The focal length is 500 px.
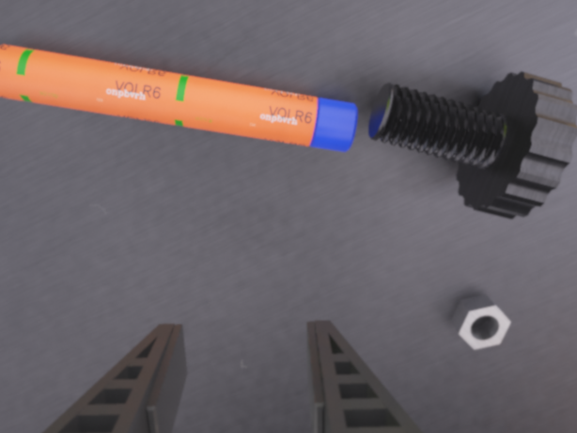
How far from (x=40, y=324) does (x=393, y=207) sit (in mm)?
157

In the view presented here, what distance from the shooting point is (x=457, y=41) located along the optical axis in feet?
0.600

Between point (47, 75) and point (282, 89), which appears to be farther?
point (282, 89)

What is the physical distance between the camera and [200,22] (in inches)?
6.96

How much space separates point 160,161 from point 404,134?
0.092 metres

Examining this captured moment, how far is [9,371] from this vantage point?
0.730 ft

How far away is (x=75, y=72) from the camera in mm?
165

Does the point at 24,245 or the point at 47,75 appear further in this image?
the point at 24,245

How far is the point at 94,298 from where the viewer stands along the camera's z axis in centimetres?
21.2

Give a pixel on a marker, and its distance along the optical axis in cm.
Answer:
(168,98), 16.8 cm

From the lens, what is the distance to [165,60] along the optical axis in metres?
0.181

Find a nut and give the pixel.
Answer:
(486, 330)

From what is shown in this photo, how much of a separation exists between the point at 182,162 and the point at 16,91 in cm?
6.0

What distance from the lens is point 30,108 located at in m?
0.184

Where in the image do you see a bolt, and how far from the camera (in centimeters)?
[491, 142], 16.3 centimeters

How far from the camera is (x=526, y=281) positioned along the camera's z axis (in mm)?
218

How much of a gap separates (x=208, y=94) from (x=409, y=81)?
0.075 meters

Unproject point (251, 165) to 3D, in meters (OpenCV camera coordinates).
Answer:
(-0.014, -0.020, 0.195)

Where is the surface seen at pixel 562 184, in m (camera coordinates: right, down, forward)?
(0.110, -0.013, 0.204)

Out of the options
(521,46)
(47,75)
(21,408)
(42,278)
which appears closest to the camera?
(47,75)
